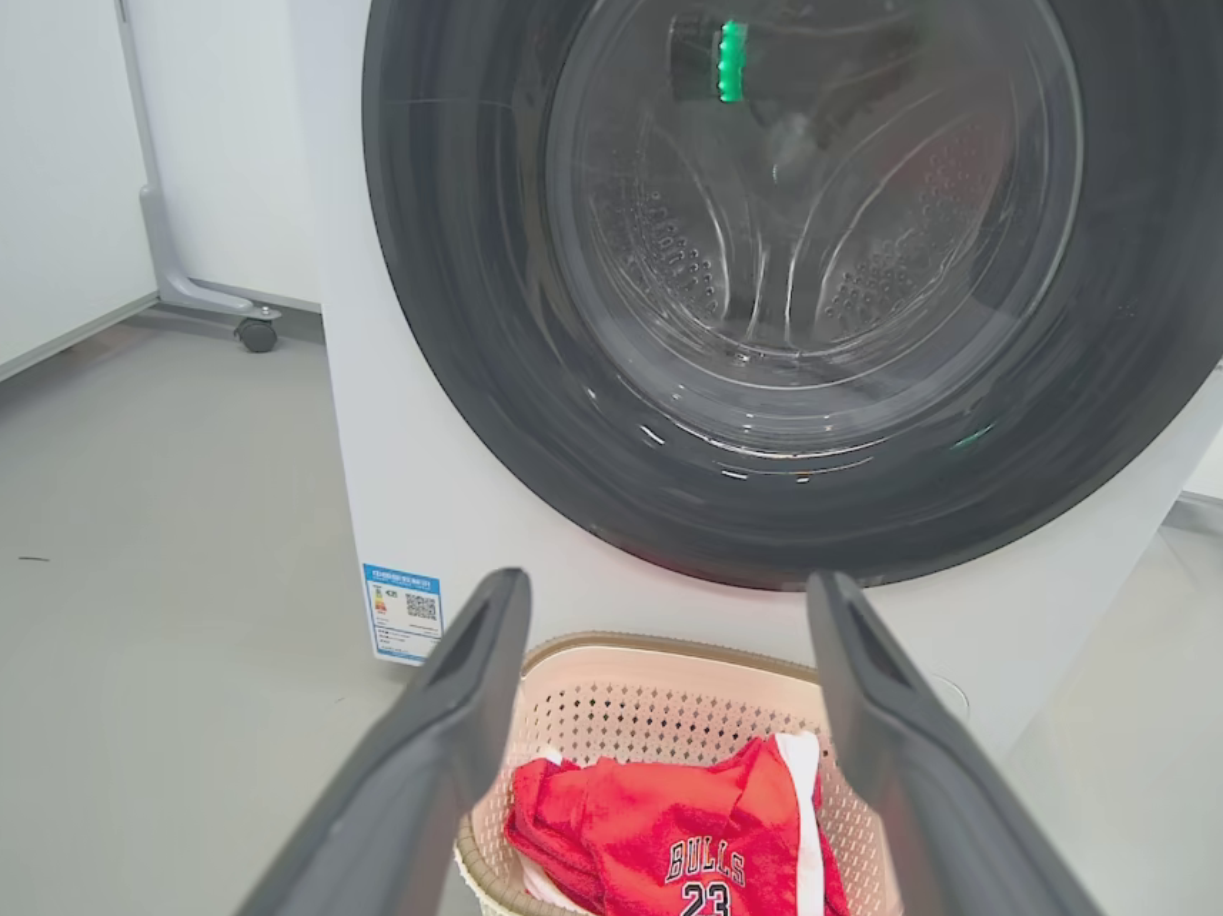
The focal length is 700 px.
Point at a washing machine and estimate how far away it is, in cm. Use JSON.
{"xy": [798, 244], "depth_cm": 42.8}
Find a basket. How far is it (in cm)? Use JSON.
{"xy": [632, 698], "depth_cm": 52.7}
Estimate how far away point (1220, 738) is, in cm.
69.4
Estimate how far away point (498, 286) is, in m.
0.412
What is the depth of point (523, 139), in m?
0.380
